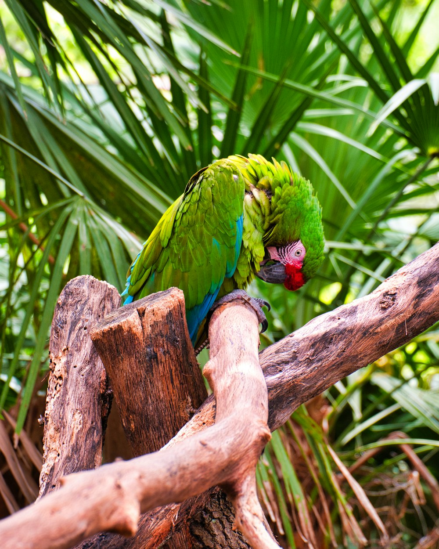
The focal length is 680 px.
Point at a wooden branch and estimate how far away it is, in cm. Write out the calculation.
Position in the image: (76, 382)
Edges: (57, 486), (87, 276)
Apparent span = √((87 - 57)² + (486 - 276)²) = 212 px
True span ≈ 23.0 cm
Depth = focal length × true span / apparent span = 680 × 23.0 / 212 = 73.8 cm
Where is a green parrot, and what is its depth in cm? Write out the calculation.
Position in the image: (232, 235)
Edges: (122, 294), (314, 195)
Apparent span = √((314 - 122)² + (294 - 195)²) = 216 px
True span ≈ 27.6 cm
Depth = focal length × true span / apparent span = 680 × 27.6 / 216 = 86.9 cm
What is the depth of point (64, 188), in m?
0.94
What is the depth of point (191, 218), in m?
0.86
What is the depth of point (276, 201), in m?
0.88
